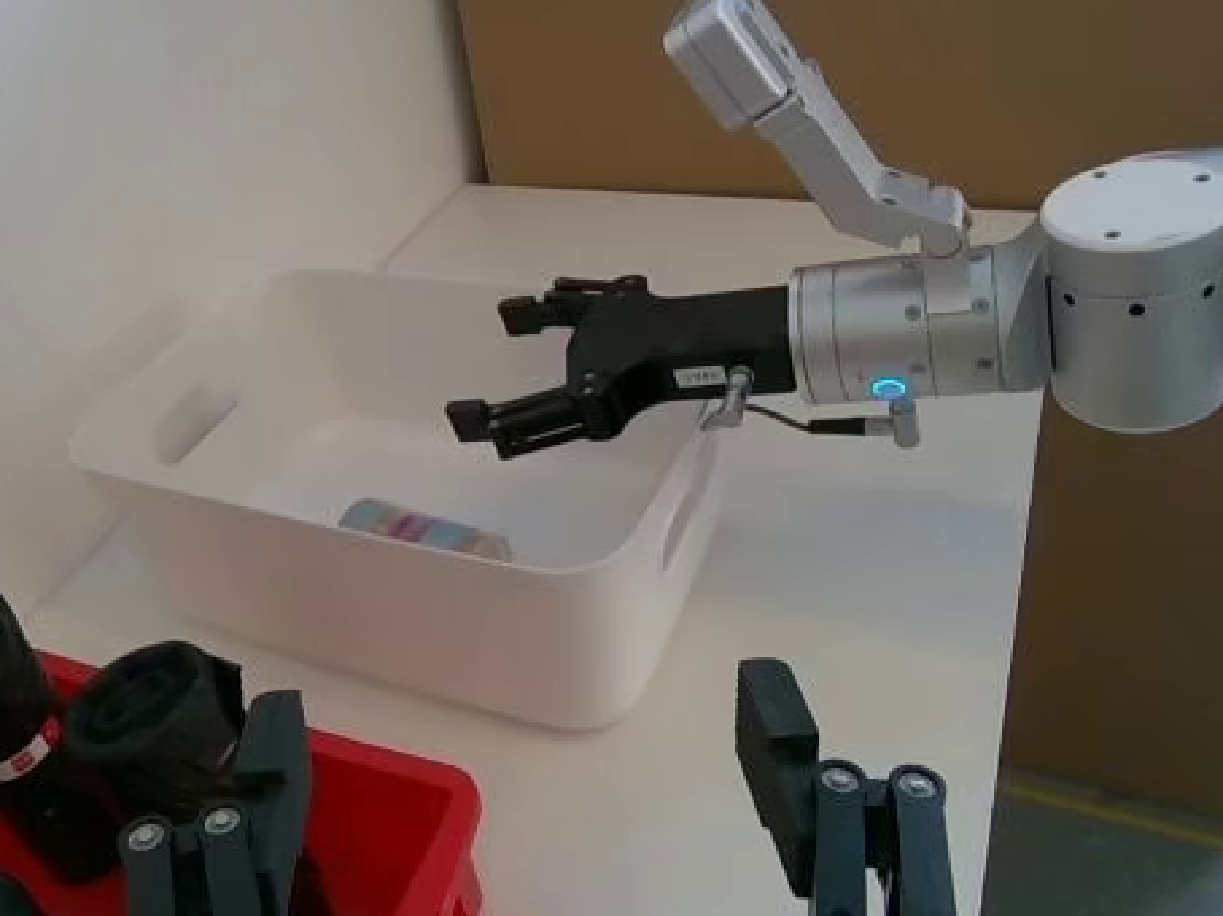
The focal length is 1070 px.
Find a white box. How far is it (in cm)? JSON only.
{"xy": [297, 405], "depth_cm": 67.3}
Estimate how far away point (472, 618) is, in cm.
43.7
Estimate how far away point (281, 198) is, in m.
0.763
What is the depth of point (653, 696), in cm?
48.4
